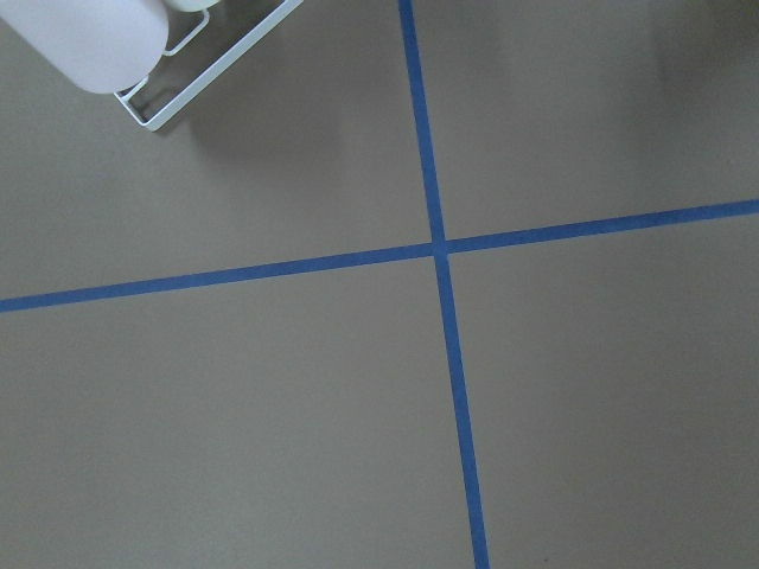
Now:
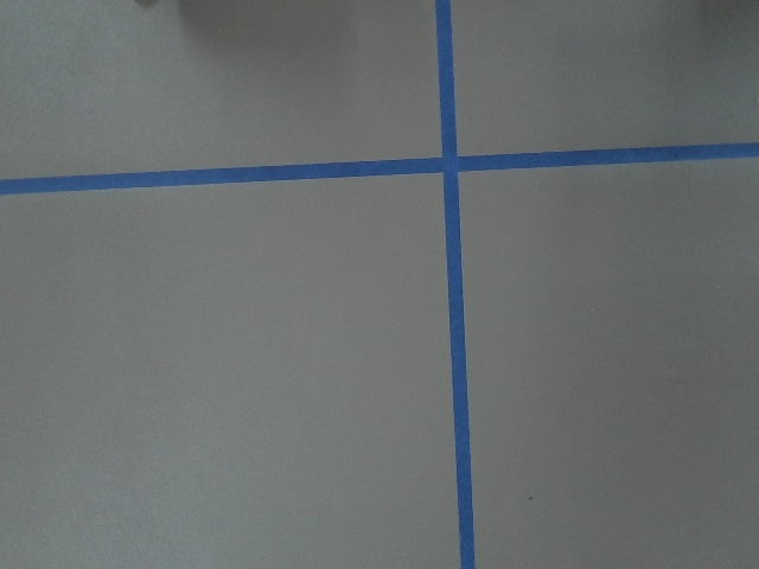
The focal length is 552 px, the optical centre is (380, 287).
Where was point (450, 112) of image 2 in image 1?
[435, 200]
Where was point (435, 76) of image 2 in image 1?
[420, 170]
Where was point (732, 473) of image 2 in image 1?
[747, 527]
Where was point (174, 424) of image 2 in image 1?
[209, 503]
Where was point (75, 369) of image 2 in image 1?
[120, 457]
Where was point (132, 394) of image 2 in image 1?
[170, 477]
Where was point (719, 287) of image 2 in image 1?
[712, 343]
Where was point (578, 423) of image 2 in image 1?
[585, 485]
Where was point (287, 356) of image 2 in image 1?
[305, 434]
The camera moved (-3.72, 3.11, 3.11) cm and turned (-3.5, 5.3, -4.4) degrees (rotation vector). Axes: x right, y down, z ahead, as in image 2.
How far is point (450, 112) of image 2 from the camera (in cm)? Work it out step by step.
Same point in image 1: (435, 200)
Lens distortion: small
Corrected for the turn = (435, 200) rotated by (3.5, -5.3, 4.4) degrees = (392, 168)
Shift in x = 392 - 450 = -58 px
Pixels from centre = 392 - 380 = 12 px
Depth = (focal length × move right - pixels from centre × move ahead) / shift = (552 × (-3.72) - 12 × 3.11) / (-58) = (-2053.44 - 37.32) / (-58) = -2090.76 / (-58) = 36.0 cm
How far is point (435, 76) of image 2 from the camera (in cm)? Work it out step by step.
Same point in image 1: (420, 170)
Lens distortion: small
Corrected for the turn = (420, 170) rotated by (3.5, -5.3, 4.4) degrees = (379, 136)
Shift in y = 136 - 76 = 60 px
Pixels from centre = 136 - 287 = -151 px
Depth = (focal length × move down - pixels from centre × move ahead) / shift = (552 × 3.11 - (-151) × 3.11) / 60 = (1716.72 - (-469.61)) / 60 = 2186.33 / 60 = 36.4 cm
